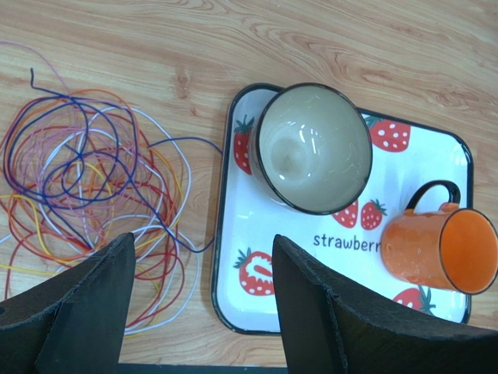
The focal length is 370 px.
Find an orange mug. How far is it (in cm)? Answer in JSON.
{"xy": [440, 245], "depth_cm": 37.1}
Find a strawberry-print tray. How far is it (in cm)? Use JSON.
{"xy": [422, 155], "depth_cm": 48.5}
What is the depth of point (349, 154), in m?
0.387
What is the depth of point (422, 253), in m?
0.392
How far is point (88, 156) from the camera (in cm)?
35.6
